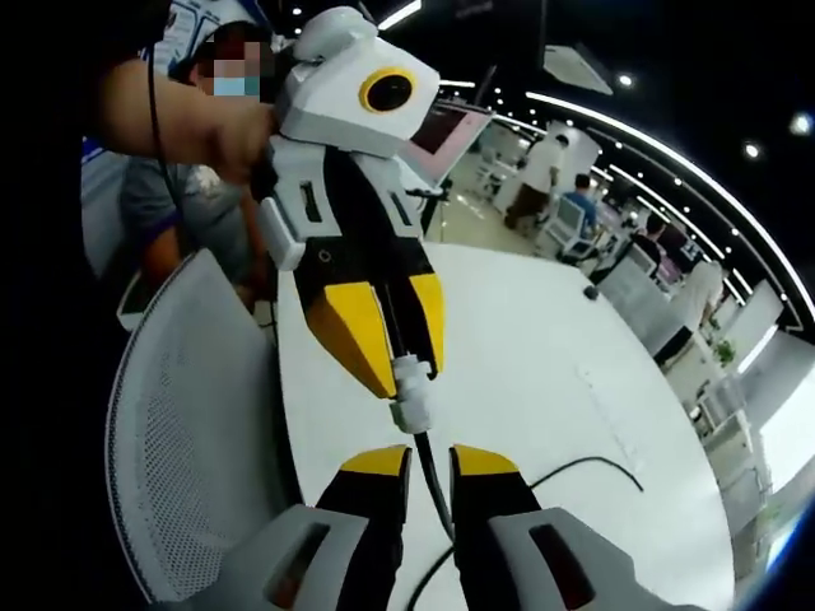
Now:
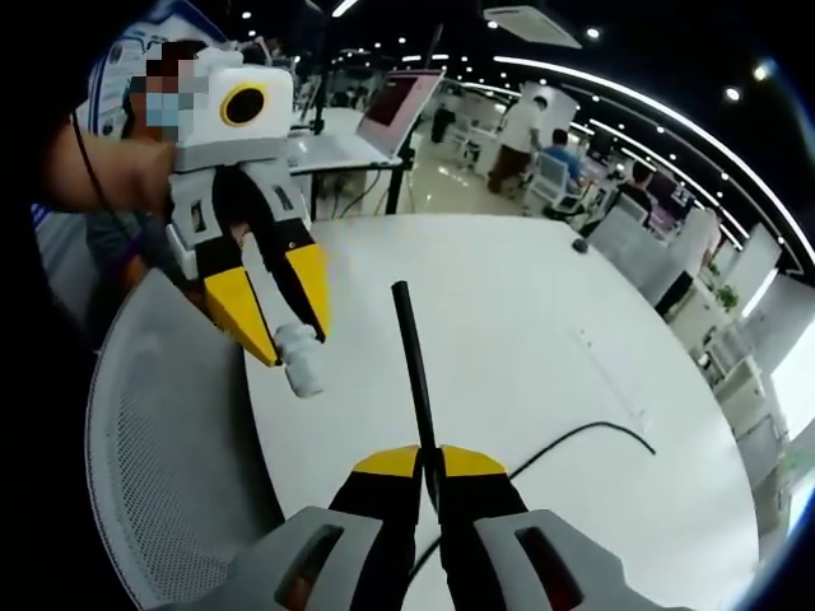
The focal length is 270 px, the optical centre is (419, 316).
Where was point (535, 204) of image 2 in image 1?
[548, 245]
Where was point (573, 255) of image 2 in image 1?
[584, 301]
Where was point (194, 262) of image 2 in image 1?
moved
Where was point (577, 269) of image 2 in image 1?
[586, 315]
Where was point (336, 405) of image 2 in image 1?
[369, 417]
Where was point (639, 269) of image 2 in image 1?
[643, 319]
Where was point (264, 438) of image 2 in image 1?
[294, 440]
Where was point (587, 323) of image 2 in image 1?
[591, 367]
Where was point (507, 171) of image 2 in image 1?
[524, 209]
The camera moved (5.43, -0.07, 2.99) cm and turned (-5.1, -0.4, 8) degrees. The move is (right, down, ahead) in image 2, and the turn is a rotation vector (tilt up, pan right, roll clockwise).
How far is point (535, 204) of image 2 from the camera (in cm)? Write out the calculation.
Same point in image 1: (548, 245)
Lens distortion: too large to triangulate
Estimated depth ≈ 283.2 cm
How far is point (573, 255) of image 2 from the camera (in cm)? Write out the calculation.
Same point in image 1: (584, 301)
Lens distortion: too large to triangulate
Estimated depth ≈ 80.4 cm
